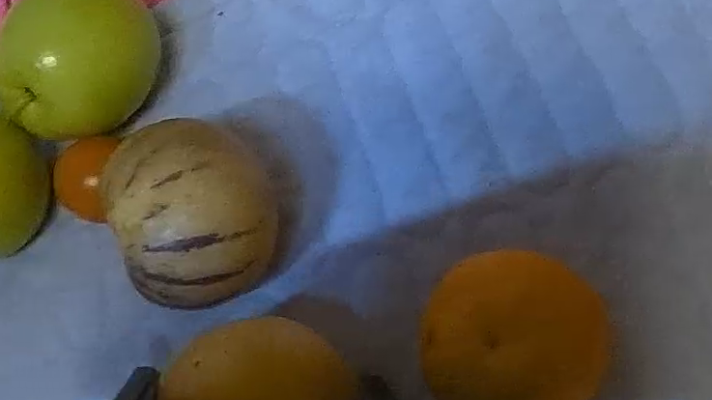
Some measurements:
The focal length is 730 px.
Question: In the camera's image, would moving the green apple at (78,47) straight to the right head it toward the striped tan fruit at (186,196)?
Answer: yes

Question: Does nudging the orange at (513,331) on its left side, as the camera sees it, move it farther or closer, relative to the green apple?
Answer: farther

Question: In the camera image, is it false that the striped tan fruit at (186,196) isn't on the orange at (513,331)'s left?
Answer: yes

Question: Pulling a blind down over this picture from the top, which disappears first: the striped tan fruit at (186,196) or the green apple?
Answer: the green apple

